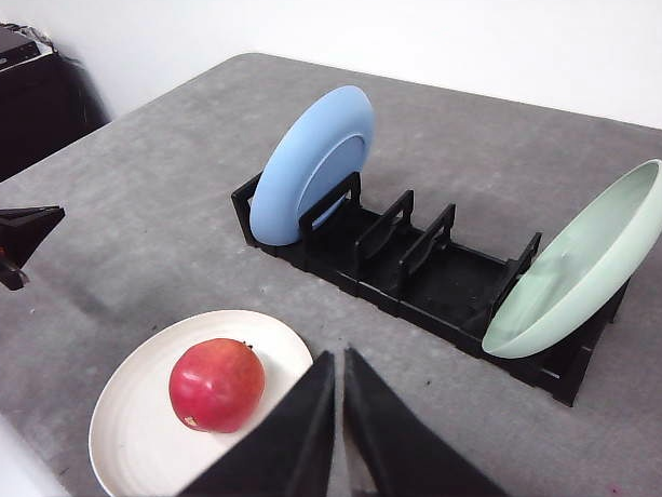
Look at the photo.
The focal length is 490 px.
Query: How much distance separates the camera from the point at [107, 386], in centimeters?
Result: 46.2cm
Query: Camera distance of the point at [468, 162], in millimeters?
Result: 692mm
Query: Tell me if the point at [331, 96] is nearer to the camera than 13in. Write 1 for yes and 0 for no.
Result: 0
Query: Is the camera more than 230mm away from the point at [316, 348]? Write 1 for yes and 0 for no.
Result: 1
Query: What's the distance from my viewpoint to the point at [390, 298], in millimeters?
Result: 499mm
